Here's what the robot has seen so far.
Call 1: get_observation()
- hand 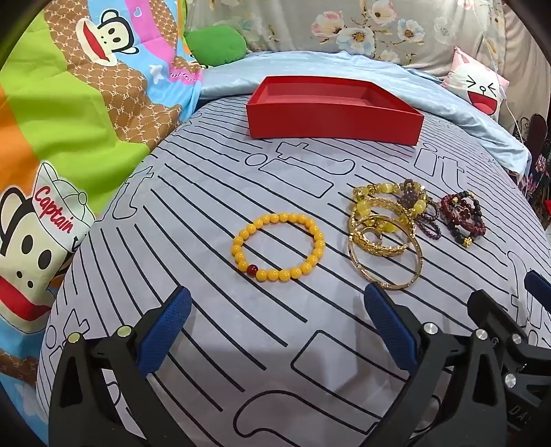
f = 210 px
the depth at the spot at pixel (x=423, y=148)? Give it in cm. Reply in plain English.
About 24.5 cm.
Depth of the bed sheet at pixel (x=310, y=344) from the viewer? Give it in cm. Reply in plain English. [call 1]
I'd estimate 10.6 cm.
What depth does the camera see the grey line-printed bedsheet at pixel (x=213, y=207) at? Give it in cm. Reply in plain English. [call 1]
Looks like 18.5 cm.
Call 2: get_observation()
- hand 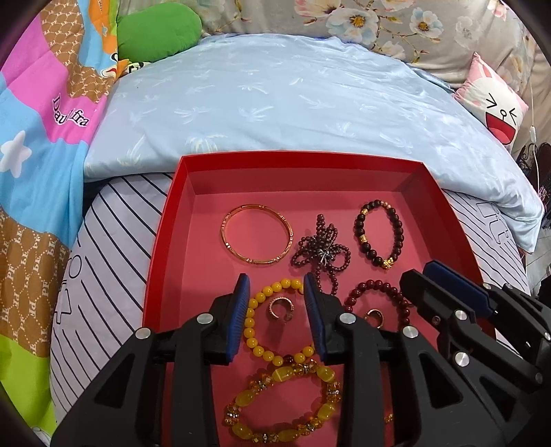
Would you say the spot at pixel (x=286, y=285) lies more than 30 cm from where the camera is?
no
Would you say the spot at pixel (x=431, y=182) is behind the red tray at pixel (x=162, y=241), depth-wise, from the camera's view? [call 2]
yes
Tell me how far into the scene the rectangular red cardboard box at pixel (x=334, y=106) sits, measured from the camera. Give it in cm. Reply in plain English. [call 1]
About 22.1 cm from the camera.
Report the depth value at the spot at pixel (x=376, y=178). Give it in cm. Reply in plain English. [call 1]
Approximately 20.1 cm.
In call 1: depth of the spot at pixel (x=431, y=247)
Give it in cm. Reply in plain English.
14.1 cm.
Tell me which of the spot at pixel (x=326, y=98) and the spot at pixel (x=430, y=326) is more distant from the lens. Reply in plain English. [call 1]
The spot at pixel (x=326, y=98), I'd say.
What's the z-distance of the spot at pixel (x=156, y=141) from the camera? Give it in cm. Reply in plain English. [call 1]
30.9 cm.
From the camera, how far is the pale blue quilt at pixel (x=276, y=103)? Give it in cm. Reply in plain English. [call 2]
That's 24.4 cm.
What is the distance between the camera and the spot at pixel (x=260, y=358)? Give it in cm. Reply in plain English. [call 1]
10.2 cm.
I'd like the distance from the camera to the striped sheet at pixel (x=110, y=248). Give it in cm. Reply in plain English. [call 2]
Looks like 15.9 cm.
